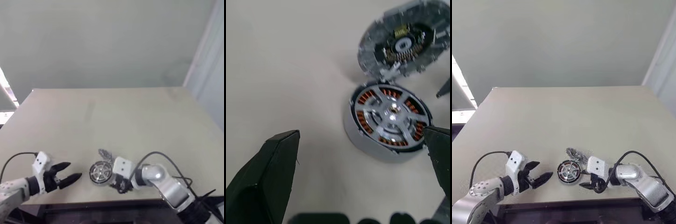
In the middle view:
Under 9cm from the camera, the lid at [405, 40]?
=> no
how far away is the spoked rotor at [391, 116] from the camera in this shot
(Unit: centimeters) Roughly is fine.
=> 17cm
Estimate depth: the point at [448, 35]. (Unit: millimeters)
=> 161mm
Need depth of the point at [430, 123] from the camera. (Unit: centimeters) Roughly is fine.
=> 18cm
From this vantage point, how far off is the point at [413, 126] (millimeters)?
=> 174mm
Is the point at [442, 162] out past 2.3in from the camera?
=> yes
